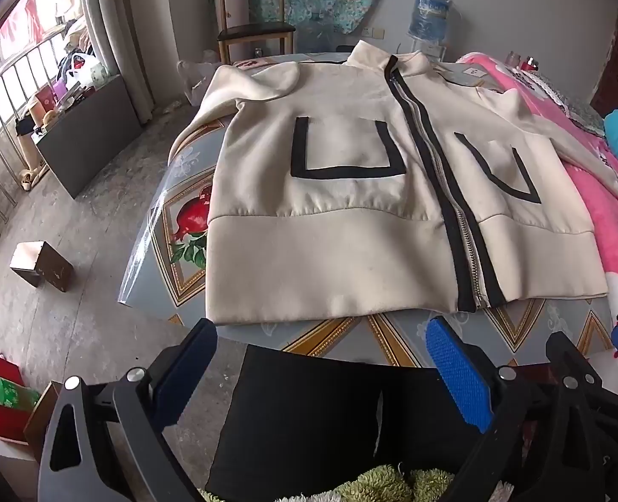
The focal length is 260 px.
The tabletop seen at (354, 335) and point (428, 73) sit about 56.0 centimetres from each other.
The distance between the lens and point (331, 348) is 18.7 centimetres.
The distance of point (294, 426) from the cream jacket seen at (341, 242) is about 15.9 centimetres.
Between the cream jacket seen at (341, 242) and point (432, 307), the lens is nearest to point (432, 307).
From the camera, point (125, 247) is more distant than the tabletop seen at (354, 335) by 61.3 centimetres.
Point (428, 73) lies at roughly 43.0 centimetres from the camera.
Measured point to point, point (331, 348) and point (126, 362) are 75.2 centimetres apart.
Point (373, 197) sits 22.8 centimetres from the camera.
